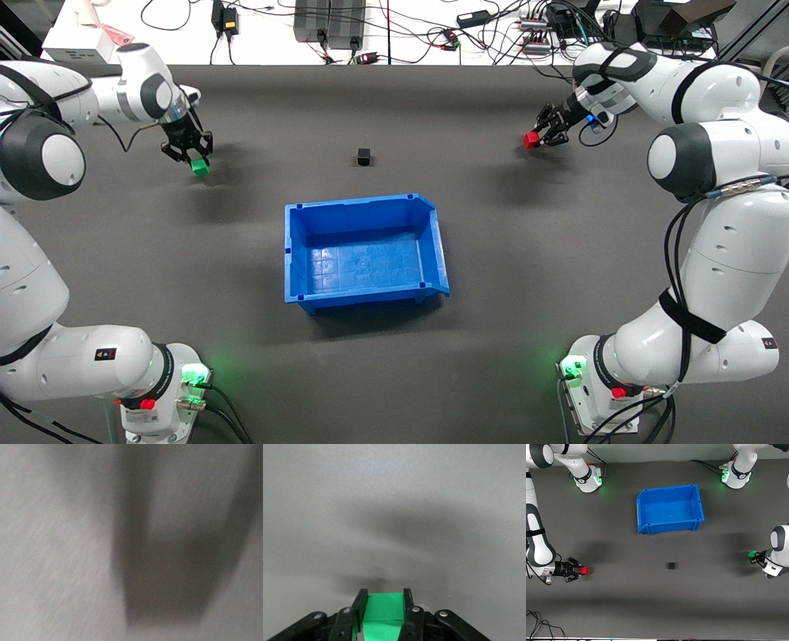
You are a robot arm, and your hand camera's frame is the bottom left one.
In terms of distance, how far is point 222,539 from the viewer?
0.534 ft

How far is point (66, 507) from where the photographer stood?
157 mm

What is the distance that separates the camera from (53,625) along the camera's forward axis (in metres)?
0.194

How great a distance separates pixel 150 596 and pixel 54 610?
48 millimetres

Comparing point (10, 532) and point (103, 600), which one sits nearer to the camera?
point (10, 532)

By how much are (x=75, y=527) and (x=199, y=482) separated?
0.177 ft

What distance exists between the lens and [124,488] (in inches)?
5.97

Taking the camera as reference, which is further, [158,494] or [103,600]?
[103,600]

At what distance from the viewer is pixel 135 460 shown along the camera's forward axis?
145 millimetres

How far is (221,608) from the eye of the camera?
0.185 metres

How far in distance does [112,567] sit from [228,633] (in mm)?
73

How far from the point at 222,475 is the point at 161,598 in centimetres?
6.7

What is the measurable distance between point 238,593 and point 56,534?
0.088 m

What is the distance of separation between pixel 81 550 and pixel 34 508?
1.04 inches

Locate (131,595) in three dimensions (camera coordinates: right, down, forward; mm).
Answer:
(0, 25, 182)

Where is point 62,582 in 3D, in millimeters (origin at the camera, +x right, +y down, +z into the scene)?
(-31, 19, 179)

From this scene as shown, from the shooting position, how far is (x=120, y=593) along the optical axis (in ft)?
0.595

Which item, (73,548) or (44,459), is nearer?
(44,459)

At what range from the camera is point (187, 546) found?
0.166 metres

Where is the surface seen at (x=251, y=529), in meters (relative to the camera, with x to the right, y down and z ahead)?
(0.051, -0.005, 0.160)

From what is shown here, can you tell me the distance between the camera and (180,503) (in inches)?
6.07
